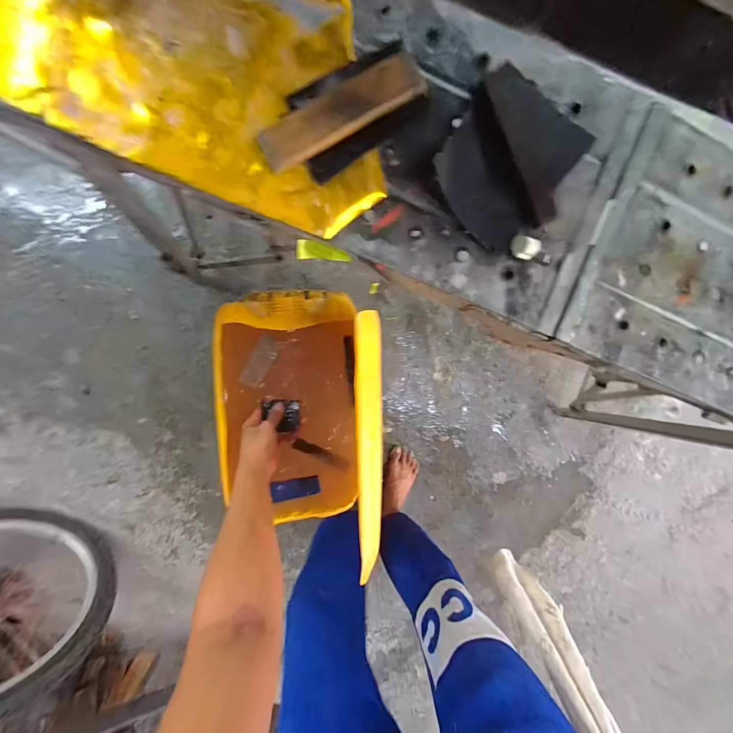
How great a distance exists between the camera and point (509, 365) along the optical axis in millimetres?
1136

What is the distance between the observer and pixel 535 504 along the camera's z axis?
1.184 meters

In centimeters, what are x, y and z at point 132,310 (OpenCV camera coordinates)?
(-65.1, -15.7, 100.7)

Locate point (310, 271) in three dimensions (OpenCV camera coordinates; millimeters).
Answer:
(-157, -265, 1014)

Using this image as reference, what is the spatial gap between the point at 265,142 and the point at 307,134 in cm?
3.9

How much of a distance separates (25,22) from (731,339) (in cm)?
73.7

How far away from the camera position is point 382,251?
13.64 inches

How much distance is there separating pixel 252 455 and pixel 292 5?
1.679 feet

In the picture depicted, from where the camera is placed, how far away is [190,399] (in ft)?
3.384

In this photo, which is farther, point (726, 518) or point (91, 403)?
point (726, 518)

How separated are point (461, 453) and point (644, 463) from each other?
624 mm

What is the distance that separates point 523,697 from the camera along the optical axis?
1.587 ft

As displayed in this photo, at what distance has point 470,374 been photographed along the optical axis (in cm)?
112.7

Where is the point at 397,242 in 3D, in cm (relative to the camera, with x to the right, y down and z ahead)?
(3.0, -11.9, 34.8)

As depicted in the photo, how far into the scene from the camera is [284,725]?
1.619 feet

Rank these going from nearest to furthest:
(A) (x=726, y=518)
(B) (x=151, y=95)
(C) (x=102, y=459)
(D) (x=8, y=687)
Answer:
(B) (x=151, y=95) → (D) (x=8, y=687) → (C) (x=102, y=459) → (A) (x=726, y=518)

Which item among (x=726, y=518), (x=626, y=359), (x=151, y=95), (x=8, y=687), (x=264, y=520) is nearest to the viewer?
(x=151, y=95)

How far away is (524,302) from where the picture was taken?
1.190ft

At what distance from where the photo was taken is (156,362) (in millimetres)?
1017

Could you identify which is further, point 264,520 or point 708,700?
point 708,700

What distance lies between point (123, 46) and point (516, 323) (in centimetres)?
42.7

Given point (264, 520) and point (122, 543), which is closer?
point (264, 520)

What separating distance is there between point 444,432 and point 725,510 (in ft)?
3.369
